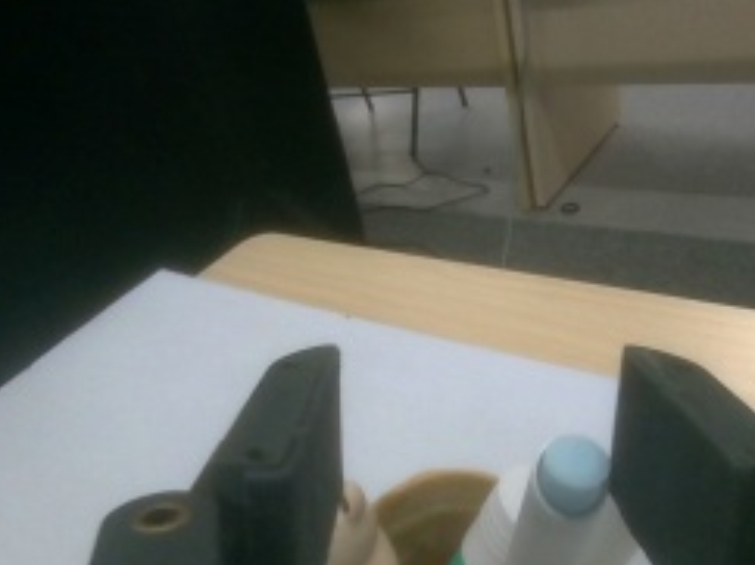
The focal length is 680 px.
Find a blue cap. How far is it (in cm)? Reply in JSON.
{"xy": [572, 466], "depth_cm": 9.6}
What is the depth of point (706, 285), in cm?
146.8
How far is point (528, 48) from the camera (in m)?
1.594
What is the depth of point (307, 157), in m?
1.375
